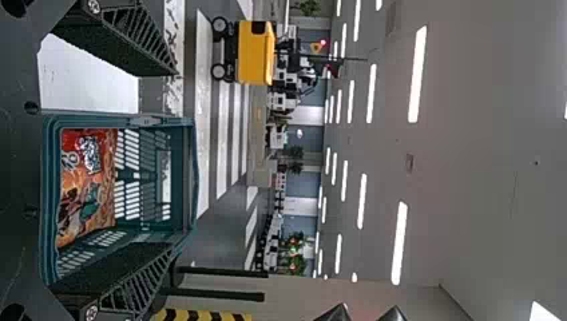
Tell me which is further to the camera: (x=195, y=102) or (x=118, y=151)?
(x=195, y=102)

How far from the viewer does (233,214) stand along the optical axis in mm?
5328

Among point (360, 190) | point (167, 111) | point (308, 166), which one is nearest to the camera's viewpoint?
point (167, 111)

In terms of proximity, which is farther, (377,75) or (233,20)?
(377,75)

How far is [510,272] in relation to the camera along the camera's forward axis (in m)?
2.115

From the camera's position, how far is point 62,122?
20.6 centimetres

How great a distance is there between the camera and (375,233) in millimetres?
5445

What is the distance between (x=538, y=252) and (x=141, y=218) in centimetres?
242.5

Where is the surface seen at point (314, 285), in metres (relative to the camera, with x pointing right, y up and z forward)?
(0.319, -1.292, 2.952)

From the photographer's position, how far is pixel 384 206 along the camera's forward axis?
4.984 m

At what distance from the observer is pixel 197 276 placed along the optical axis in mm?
3040

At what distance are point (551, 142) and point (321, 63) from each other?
4.881 metres

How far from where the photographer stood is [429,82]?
3595 mm

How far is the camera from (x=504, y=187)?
2.220 metres

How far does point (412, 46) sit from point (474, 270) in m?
3.143

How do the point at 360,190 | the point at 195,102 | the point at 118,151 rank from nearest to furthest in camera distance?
the point at 118,151 < the point at 195,102 < the point at 360,190

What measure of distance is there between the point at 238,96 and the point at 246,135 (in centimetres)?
122.5

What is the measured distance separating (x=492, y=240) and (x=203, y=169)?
290.4cm

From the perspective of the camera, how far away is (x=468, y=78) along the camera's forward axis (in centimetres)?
278.6

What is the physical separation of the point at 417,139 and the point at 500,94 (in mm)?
1523

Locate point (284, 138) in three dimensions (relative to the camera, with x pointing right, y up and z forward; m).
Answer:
(0.017, 0.679, 9.524)

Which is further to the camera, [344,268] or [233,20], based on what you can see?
[344,268]

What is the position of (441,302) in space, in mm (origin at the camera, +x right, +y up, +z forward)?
(1498, -1364, 2721)
